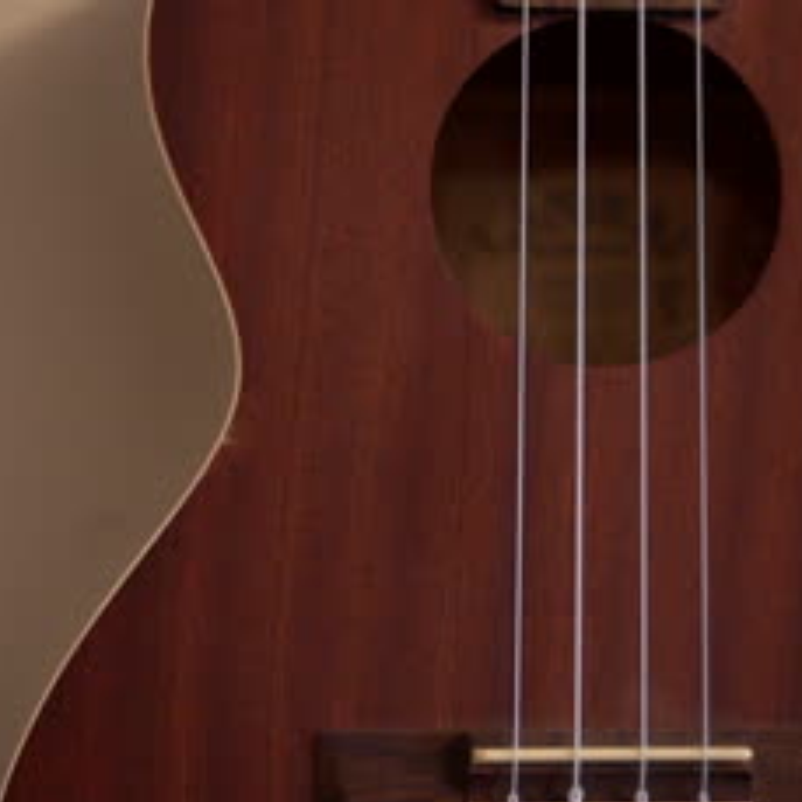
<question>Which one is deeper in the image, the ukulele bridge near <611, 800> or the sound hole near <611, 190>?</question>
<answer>That's the sound hole.</answer>
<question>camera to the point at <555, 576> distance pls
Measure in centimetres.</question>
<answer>Somewhere near 33 cm.</answer>
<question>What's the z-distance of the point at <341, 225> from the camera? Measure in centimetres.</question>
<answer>33 cm from the camera.</answer>
